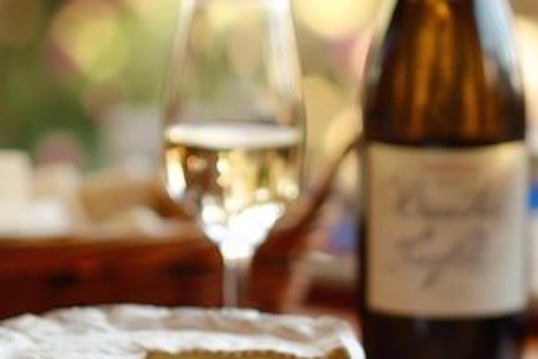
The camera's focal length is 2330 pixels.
Query: Verify: width of the white wine label at (446, 230) > 10 cm? Yes or no?
Result: No
